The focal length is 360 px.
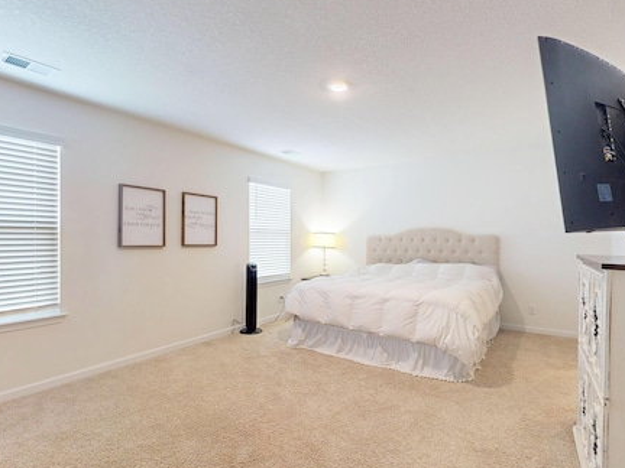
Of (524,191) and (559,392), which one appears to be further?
(524,191)

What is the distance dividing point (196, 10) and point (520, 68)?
6.53 ft

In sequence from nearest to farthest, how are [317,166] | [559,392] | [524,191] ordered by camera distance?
[559,392] < [524,191] < [317,166]

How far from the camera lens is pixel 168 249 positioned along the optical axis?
3834mm

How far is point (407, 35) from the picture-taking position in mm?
1966

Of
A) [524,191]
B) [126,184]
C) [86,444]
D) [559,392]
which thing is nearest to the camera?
[86,444]

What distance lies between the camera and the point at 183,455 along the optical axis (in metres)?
2.00

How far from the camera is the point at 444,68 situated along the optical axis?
2333 millimetres

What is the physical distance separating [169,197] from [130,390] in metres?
1.87

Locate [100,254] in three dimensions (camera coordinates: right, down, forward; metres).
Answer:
(-1.84, 0.19, 3.27)

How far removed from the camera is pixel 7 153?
278cm

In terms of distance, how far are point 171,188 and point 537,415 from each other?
374cm

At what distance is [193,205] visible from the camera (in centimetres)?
404

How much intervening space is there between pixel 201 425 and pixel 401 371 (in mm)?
1697

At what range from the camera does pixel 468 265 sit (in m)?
4.48

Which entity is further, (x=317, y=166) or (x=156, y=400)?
(x=317, y=166)

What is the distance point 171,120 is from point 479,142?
337 cm

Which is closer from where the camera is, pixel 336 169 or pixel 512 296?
pixel 512 296

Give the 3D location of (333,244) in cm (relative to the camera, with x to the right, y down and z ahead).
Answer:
(36, 17, 572)

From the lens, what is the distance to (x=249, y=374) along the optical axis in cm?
312

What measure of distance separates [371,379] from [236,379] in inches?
44.2

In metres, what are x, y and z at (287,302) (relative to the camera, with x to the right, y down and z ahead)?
(-0.26, 0.75, 3.94)

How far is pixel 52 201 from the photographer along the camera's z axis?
2.99m
